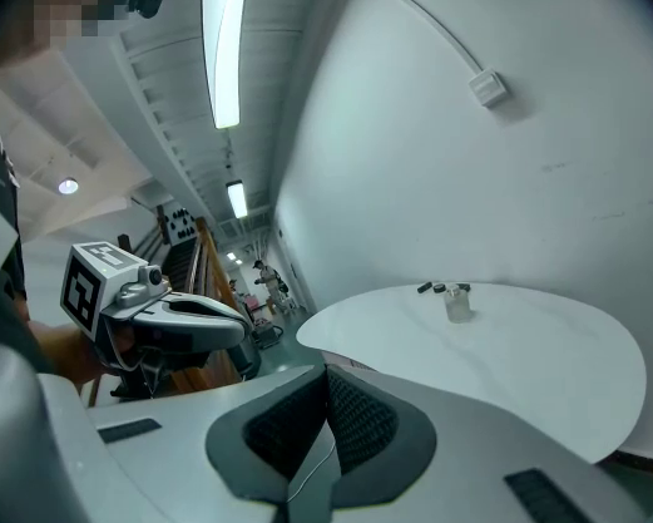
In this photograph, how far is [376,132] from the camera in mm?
799

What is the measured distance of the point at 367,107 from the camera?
0.770 m

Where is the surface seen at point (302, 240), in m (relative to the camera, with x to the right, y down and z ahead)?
(-0.316, -0.284, 2.498)

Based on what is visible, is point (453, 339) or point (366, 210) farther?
point (366, 210)

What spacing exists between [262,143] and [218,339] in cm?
248.9

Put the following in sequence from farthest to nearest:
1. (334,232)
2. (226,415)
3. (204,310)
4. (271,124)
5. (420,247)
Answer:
(271,124), (334,232), (420,247), (204,310), (226,415)

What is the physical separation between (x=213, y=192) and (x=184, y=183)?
34.96 inches

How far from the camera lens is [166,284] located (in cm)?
18.6

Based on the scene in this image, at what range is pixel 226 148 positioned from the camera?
1833 mm

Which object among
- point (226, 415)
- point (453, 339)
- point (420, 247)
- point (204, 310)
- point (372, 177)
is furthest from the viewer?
point (372, 177)

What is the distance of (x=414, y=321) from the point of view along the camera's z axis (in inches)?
22.36

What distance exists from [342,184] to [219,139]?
1.505 m

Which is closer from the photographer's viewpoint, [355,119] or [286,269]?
[355,119]

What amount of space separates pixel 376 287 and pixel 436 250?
60.3 cm

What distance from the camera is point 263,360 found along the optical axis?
2445 millimetres

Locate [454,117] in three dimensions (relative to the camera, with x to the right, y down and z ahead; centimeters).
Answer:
(41.4, -48.3, 47.3)

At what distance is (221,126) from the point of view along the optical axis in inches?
45.15

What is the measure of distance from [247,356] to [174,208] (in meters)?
5.054

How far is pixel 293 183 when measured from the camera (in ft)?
6.641

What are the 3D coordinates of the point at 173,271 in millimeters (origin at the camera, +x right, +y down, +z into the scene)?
(-3212, 163, 3364)

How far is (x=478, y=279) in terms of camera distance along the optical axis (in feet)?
1.987

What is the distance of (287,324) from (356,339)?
331.5 cm
